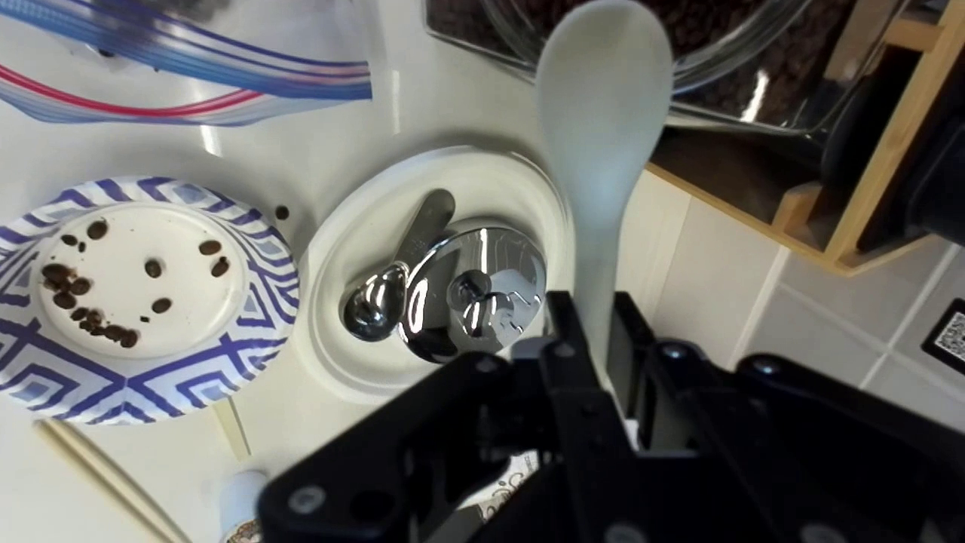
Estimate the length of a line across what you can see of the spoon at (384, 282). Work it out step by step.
Actual size ≈ 11.0 cm
Opposite edges: (357, 337), (430, 192)
Apparent size = √((430 − 357)² + (337 − 192)²) = 162 px
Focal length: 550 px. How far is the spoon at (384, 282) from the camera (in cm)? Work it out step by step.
Depth = focal length × actual size / apparent size = 550 × 11.0 / 162 = 37.3 cm
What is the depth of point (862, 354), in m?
0.431
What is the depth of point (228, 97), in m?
0.261
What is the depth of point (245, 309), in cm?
33.8
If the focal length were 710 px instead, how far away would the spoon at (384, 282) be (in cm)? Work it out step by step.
Depth = focal length × actual size / apparent size = 710 × 11.0 / 162 = 48.2 cm
